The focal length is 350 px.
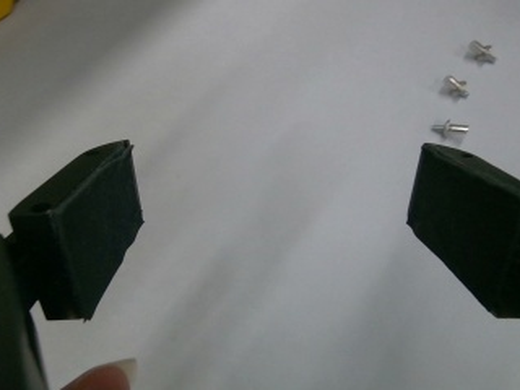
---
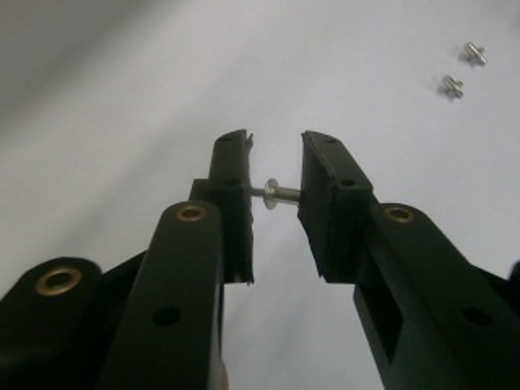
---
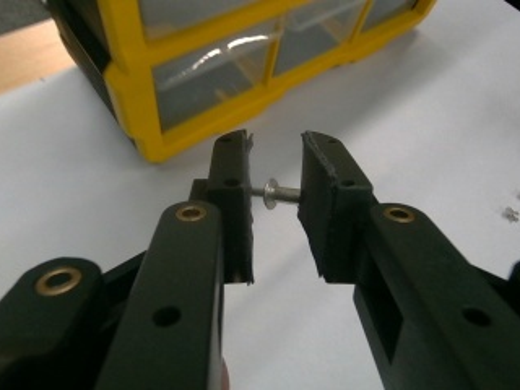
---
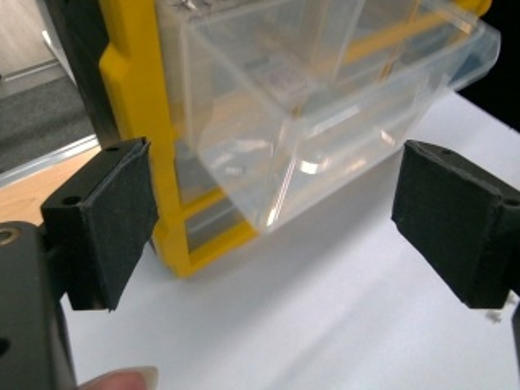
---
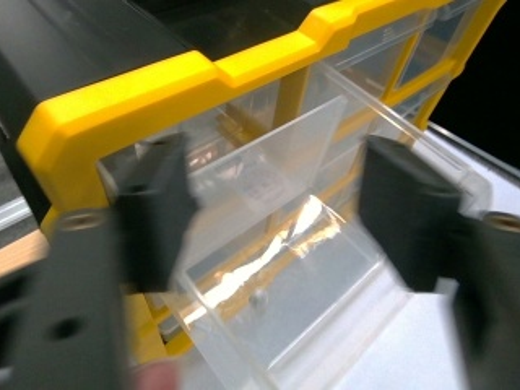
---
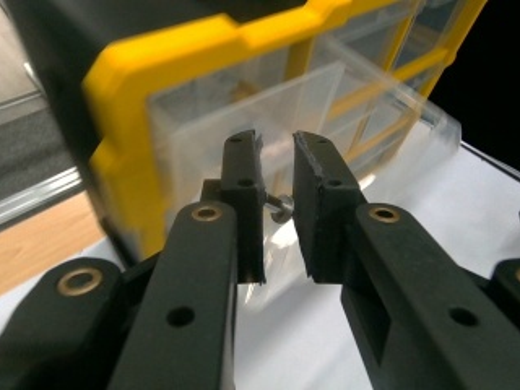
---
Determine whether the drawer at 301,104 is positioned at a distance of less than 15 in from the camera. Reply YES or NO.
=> YES
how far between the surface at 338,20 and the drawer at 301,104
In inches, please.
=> Close to 2.3 in.
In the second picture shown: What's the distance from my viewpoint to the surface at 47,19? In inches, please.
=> I'd estimate 7.1 in.
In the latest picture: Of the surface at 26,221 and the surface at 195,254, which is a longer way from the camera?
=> It would be the surface at 26,221.
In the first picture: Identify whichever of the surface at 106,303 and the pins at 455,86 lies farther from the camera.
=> Probably the pins at 455,86.
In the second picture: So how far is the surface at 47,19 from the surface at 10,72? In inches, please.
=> Roughly 1.4 in.
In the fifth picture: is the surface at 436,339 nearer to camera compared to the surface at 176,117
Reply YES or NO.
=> NO
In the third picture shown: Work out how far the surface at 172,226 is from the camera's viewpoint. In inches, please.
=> 2.9 in or so.
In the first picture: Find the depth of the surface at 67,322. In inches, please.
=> Close to 5.9 in.
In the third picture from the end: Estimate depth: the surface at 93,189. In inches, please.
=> Estimated at 3.0 in.
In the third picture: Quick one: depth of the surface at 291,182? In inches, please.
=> It's roughly 12.8 in from the lens.
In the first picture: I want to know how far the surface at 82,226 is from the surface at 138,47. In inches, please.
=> 6.4 in
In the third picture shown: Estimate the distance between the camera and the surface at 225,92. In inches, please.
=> Maybe 12.2 in.
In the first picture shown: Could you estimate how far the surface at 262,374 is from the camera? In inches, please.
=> Its depth is about 5.8 in.
